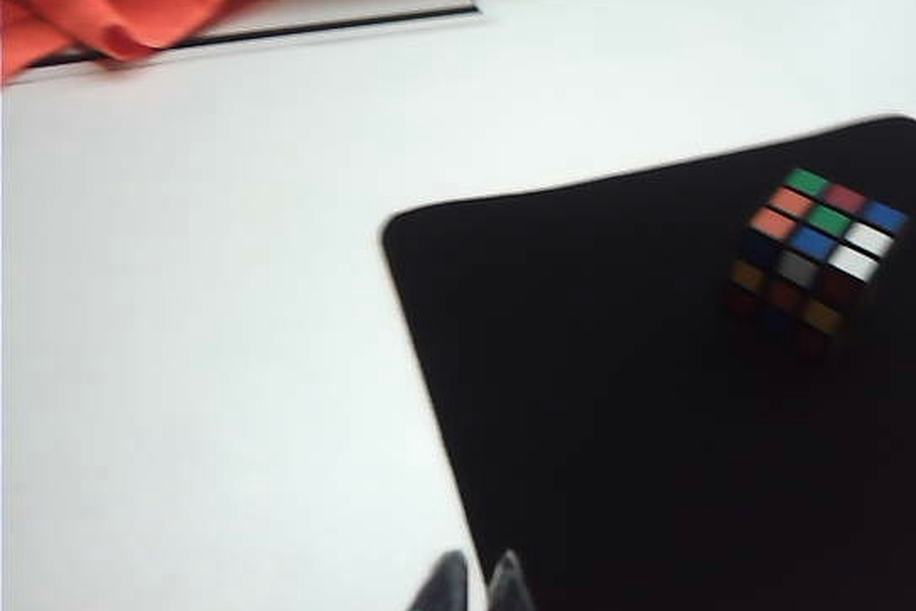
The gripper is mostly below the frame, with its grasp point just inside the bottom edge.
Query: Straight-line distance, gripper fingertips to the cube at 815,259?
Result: Approx. 10.9 inches.
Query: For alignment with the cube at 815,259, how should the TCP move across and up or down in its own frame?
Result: 4.8 inches right, 3.0 inches down.
